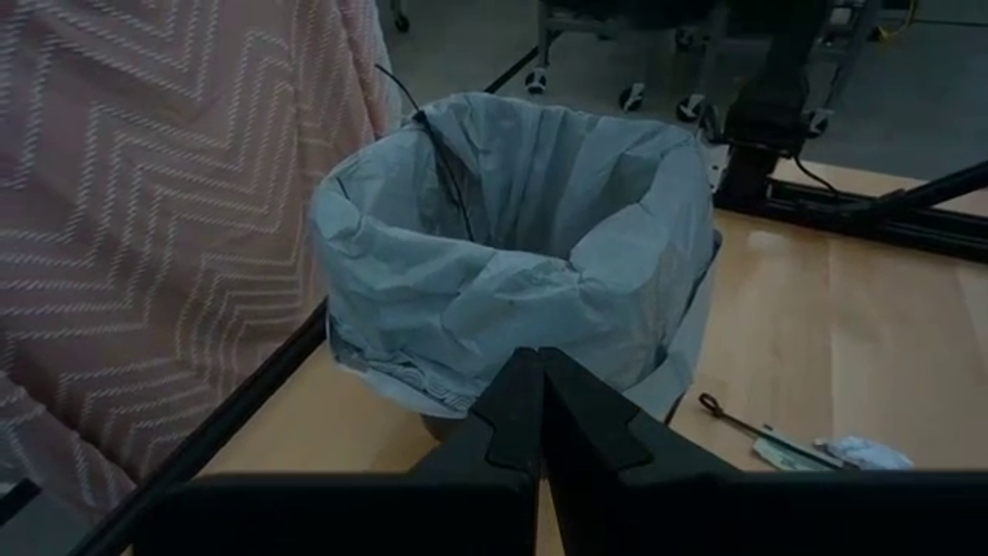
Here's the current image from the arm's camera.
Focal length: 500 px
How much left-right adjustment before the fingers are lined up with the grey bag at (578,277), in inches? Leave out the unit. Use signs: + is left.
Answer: -1
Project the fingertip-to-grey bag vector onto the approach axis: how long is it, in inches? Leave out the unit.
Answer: 4
